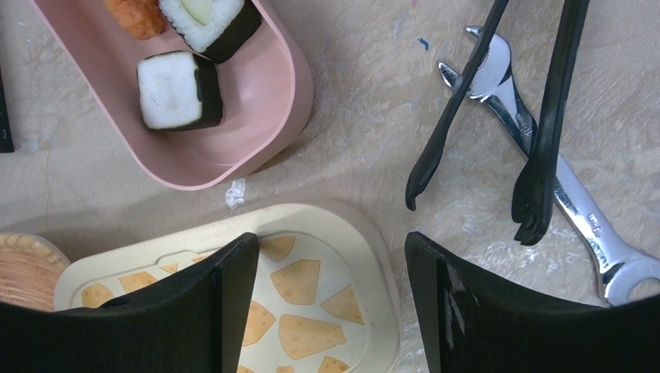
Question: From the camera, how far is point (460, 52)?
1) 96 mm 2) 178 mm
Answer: 2)

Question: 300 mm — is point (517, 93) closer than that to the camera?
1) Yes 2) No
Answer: 1)

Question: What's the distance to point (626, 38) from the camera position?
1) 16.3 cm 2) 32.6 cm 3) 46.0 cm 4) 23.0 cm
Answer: 1)

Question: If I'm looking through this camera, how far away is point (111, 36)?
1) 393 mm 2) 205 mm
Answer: 2)

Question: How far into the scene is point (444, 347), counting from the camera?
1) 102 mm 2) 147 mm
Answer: 1)

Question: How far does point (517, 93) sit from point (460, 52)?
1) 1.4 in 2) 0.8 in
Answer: 1)

